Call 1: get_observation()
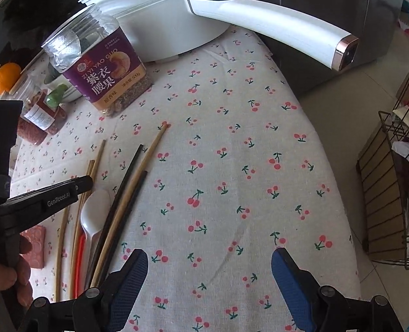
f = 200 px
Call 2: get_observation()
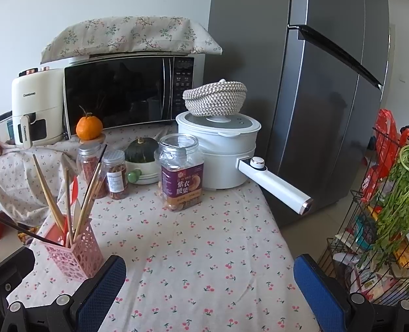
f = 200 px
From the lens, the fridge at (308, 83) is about fifty-two centimetres away.
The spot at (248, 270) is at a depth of thirty-three centimetres.
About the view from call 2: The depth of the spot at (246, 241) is forty centimetres.
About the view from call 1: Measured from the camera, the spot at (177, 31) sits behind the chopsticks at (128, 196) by four centimetres.
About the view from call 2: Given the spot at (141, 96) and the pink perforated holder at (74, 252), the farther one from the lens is the spot at (141, 96).
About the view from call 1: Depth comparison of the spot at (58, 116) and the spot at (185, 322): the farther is the spot at (58, 116).
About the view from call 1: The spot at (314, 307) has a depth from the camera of six centimetres.
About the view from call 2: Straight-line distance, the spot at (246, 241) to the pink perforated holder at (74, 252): thirty-three centimetres.
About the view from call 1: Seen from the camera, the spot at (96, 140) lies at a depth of twenty-seven centimetres.
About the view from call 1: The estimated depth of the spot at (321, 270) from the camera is thirteen centimetres.
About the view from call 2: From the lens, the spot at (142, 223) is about forty-three centimetres away.
